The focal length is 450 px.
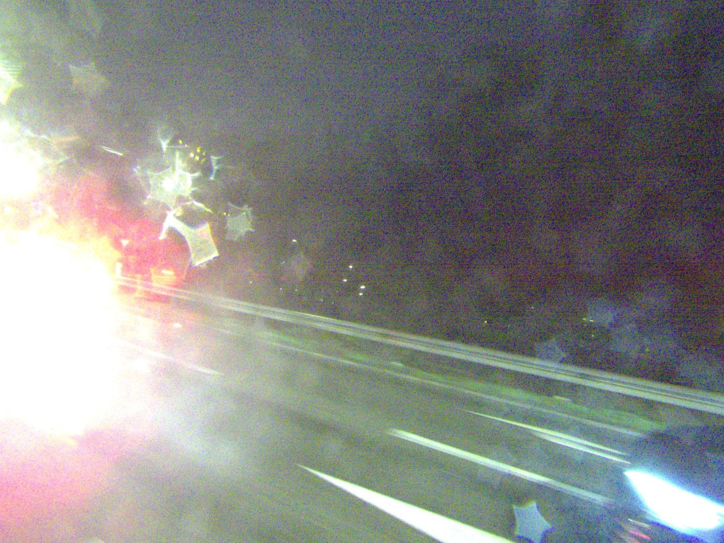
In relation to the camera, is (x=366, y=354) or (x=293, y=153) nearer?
(x=293, y=153)

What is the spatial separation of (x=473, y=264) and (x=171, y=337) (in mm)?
9032

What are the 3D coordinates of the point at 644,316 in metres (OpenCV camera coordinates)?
(7.27, 1.11, 11.41)

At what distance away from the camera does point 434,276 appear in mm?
15457

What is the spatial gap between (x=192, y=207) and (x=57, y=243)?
19.8 meters

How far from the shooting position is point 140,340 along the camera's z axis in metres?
8.45

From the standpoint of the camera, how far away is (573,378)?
7.72 meters

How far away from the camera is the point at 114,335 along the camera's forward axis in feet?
22.2

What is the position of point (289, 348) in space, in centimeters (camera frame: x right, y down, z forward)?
(-170, 176, 1052)

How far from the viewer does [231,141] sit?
3888 millimetres

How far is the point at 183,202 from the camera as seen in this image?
83.6ft

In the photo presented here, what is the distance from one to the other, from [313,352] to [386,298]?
18.5 feet

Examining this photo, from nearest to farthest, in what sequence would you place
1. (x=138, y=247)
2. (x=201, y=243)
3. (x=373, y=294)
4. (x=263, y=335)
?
1. (x=263, y=335)
2. (x=373, y=294)
3. (x=201, y=243)
4. (x=138, y=247)

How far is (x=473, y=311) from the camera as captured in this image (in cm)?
1508

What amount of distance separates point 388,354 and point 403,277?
187 inches

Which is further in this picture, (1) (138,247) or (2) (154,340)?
(1) (138,247)

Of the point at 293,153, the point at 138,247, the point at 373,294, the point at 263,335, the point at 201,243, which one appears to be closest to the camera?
the point at 293,153

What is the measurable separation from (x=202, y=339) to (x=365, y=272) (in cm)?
684

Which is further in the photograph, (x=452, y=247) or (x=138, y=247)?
(x=138, y=247)

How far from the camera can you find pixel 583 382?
25.0ft

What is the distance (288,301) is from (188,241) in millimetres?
13284

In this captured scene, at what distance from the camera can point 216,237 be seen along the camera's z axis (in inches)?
1024

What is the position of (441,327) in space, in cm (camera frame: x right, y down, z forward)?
(262, 177, 1452)
